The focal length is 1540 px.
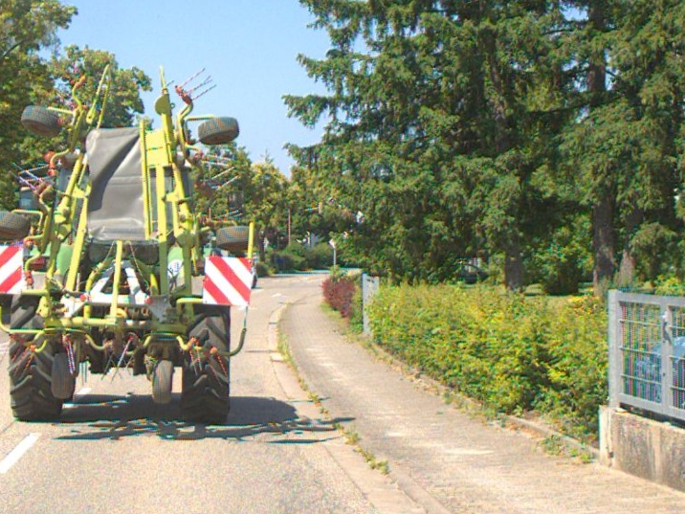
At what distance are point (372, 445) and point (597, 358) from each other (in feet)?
7.98

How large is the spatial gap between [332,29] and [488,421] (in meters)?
25.1

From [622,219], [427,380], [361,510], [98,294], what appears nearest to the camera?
[361,510]

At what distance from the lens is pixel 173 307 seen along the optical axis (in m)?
14.2

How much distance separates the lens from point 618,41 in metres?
36.4

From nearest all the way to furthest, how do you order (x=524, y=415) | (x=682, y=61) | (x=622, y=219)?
(x=524, y=415) < (x=682, y=61) < (x=622, y=219)

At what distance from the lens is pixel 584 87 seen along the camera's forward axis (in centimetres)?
4107

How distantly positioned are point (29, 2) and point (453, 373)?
29.7 meters

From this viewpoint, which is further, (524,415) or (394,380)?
(394,380)

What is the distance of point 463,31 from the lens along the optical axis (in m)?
36.7

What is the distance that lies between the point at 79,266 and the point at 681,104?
2566 centimetres

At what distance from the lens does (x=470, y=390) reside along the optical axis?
1825 cm

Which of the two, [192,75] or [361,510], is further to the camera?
[192,75]

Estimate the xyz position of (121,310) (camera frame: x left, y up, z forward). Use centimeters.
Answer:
(202, -46, 1400)

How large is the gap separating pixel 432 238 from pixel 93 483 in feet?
84.2

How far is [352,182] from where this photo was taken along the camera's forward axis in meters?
36.9

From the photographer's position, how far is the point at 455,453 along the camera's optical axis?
45.1 feet

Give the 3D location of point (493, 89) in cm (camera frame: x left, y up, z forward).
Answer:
(-372, 399, 3930)

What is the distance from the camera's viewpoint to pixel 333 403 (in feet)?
61.3

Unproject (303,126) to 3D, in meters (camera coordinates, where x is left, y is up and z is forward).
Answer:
(0.96, 3.02, 37.68)

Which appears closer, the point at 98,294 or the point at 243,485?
the point at 243,485

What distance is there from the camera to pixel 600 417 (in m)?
13.4

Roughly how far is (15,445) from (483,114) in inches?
975
